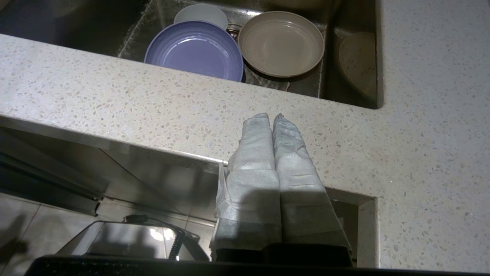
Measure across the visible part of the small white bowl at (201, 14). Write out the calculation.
True size: about 11.8 cm
Edges: (178, 12), (227, 18)
Size in the image = sqrt((227 - 178)^2 + (18 - 12)^2) = 49 px
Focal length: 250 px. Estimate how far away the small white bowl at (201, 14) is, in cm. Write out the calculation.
Distance = focal length * true size / size in the image = 250 * 11.8 / 49 = 60.2 cm
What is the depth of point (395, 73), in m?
0.296
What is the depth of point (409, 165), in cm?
24.6
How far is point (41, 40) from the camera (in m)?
0.384
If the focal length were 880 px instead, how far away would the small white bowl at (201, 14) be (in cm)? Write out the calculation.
Distance = focal length * true size / size in the image = 880 * 11.8 / 49 = 211.9 cm
